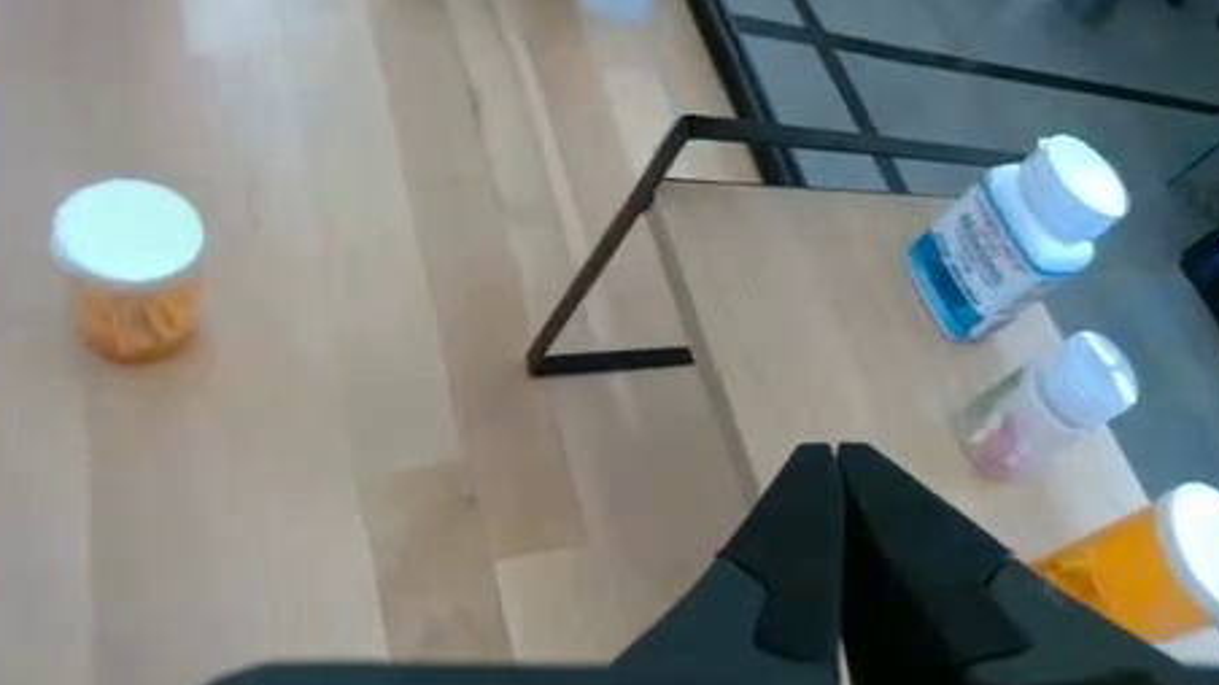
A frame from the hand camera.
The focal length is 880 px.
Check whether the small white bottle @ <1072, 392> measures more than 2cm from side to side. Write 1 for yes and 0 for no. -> 1
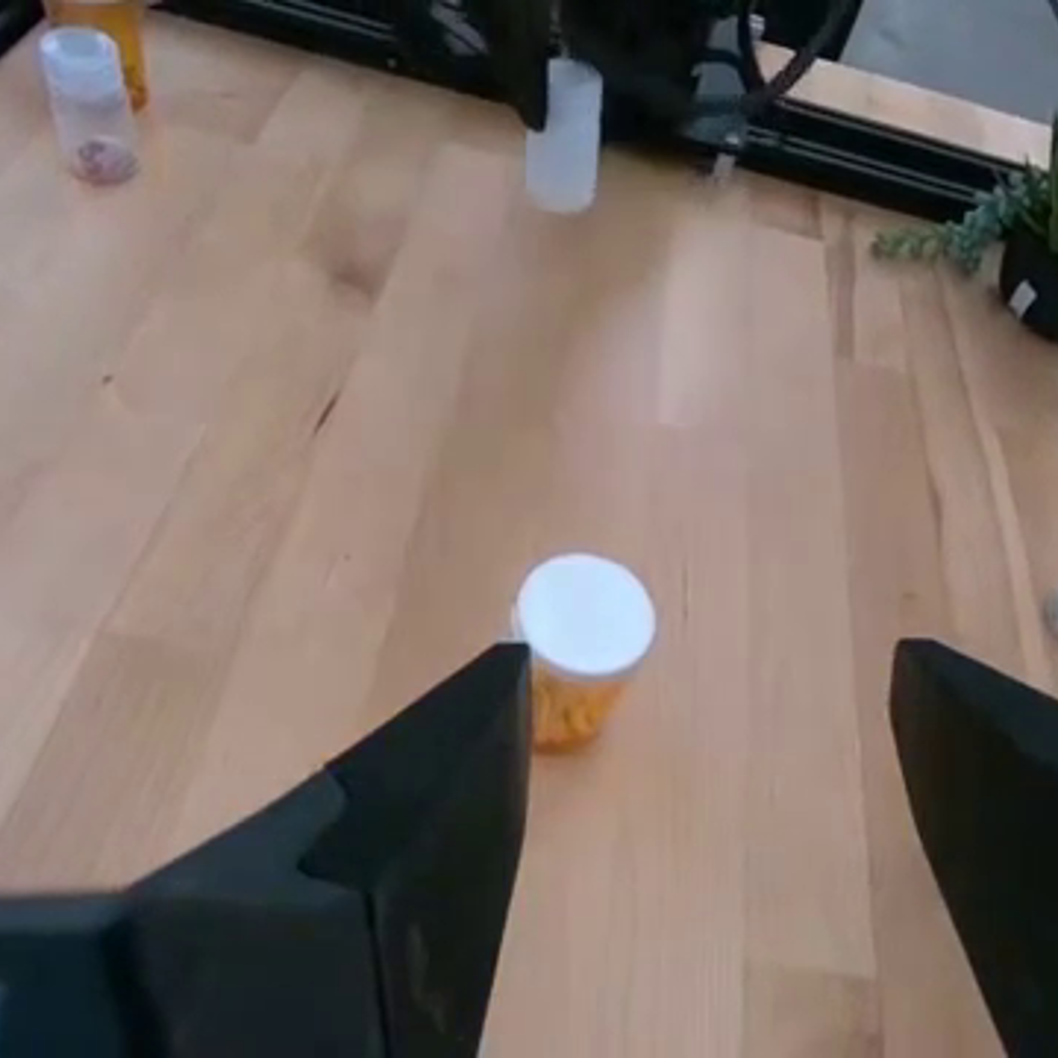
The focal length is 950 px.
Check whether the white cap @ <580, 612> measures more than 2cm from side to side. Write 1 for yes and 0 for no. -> 1
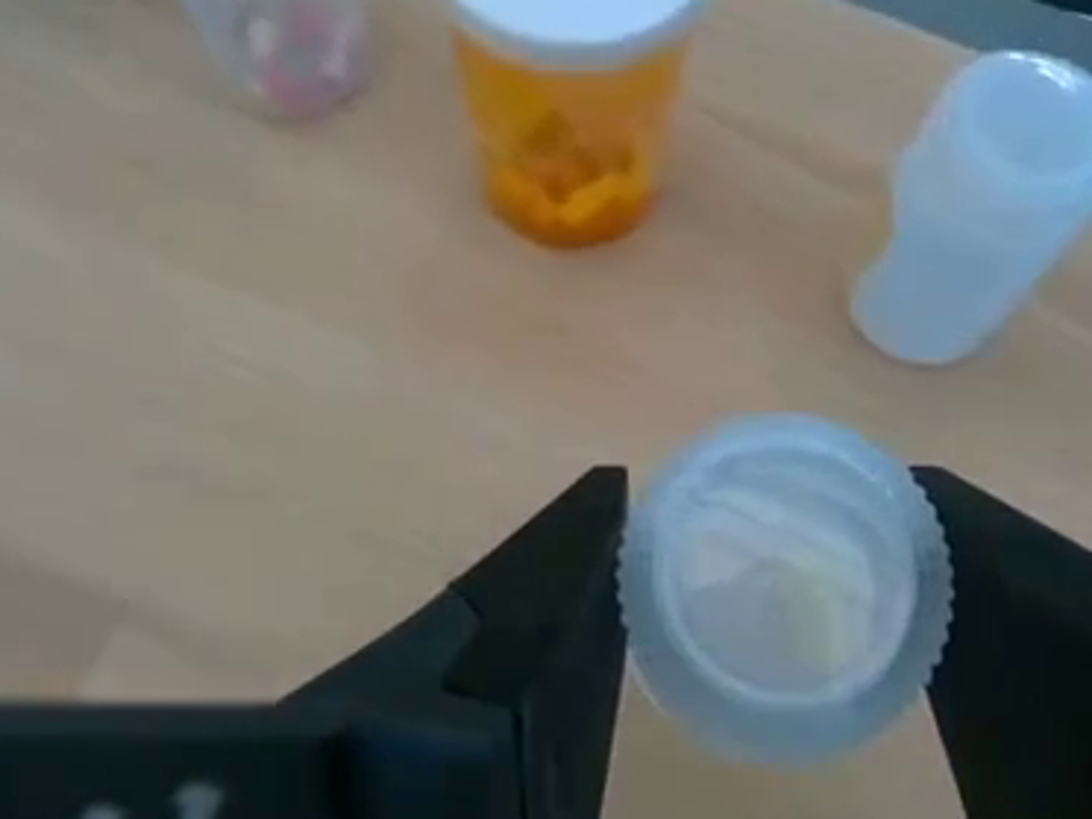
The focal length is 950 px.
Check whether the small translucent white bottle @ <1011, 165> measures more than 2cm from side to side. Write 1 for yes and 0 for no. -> 1
